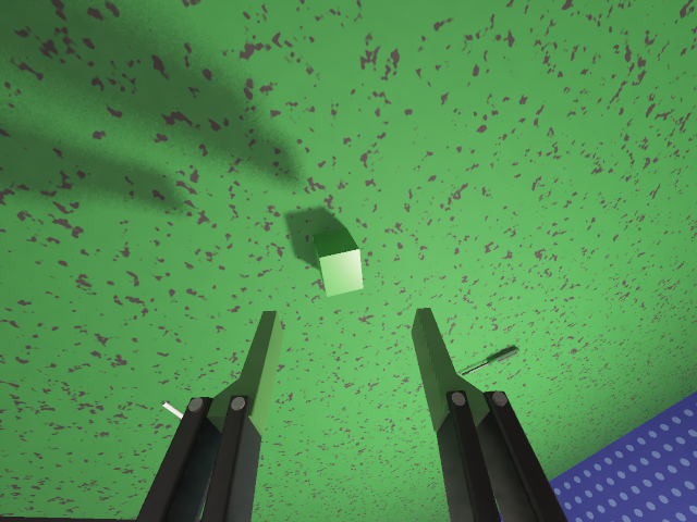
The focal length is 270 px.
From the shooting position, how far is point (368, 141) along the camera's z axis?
186 mm

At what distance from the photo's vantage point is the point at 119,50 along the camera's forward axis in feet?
0.443

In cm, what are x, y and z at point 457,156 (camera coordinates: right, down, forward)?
(8.5, -8.2, 20.8)

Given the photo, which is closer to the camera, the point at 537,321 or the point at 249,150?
the point at 249,150

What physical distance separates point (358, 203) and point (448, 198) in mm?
78

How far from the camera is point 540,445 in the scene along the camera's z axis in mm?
606

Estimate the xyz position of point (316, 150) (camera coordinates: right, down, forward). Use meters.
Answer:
(-0.022, -0.075, 0.181)

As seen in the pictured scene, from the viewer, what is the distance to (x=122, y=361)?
0.744 feet

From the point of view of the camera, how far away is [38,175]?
152 millimetres

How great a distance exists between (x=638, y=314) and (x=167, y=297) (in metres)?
0.620

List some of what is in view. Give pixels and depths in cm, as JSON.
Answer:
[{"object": "screwdriver", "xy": [498, 358], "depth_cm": 35.8}, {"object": "block", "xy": [338, 261], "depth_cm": 18.5}]

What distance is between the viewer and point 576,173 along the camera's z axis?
0.244m

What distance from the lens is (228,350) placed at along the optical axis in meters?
0.249

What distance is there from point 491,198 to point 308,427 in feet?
1.120

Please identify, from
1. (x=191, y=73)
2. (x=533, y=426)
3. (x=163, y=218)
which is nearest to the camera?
(x=191, y=73)

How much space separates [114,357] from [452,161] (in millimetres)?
318

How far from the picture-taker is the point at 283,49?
0.493ft

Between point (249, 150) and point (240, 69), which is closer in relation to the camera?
point (240, 69)
